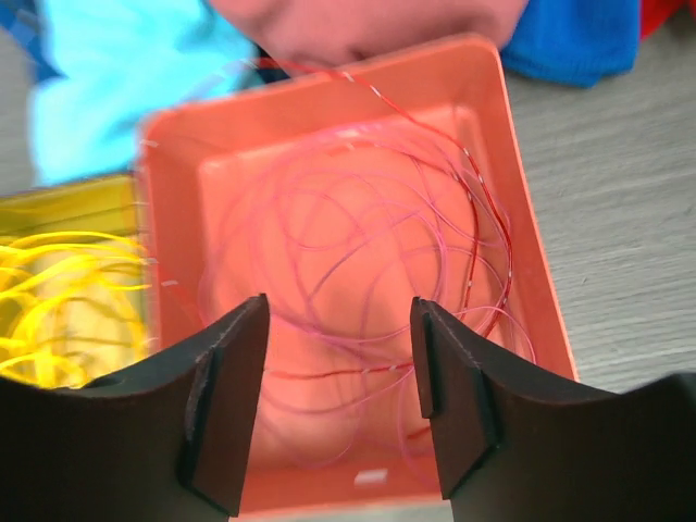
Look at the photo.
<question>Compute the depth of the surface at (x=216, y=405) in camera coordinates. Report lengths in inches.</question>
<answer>3.7 in.</answer>
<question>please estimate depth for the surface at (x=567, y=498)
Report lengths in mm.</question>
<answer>56 mm.</answer>
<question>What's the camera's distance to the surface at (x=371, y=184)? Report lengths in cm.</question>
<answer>25.5 cm.</answer>
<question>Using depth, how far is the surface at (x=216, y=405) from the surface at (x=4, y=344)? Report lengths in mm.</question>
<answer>248 mm.</answer>
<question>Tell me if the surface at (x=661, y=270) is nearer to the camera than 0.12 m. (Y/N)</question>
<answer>N.</answer>
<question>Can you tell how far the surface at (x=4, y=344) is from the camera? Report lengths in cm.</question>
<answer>25.9 cm.</answer>
